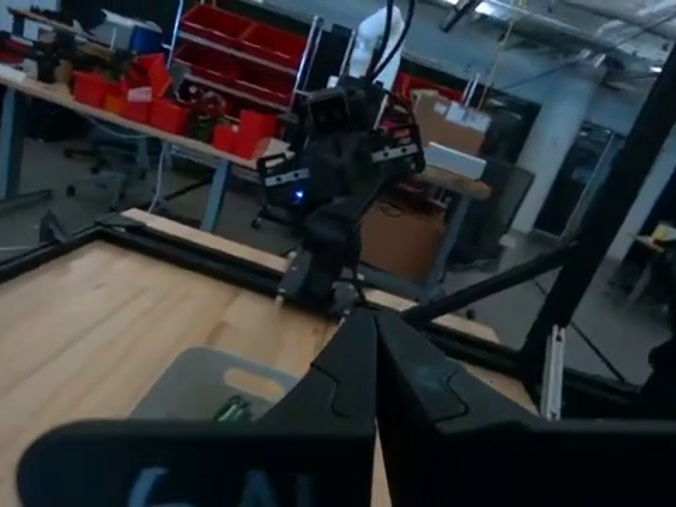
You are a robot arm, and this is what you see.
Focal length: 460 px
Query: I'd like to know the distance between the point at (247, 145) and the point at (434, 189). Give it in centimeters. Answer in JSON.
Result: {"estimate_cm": 105}
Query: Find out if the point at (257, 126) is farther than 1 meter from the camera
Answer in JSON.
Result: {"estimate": true}
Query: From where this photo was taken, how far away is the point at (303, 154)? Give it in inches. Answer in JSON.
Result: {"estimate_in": 20}
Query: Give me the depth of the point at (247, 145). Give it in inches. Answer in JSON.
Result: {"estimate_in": 87}
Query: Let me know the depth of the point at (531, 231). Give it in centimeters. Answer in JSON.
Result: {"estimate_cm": 522}
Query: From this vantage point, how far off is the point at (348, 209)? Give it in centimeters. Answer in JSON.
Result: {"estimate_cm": 70}
